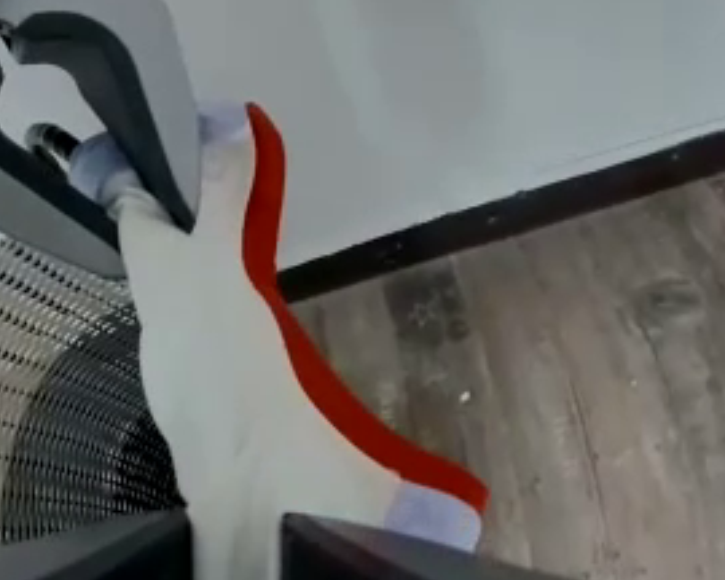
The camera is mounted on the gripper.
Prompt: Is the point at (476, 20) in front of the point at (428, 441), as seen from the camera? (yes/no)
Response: Yes

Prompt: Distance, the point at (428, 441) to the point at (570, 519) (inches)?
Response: 7.7 inches

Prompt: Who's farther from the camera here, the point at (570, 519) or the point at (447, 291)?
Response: The point at (447, 291)

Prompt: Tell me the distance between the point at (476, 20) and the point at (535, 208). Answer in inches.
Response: 11.5 inches

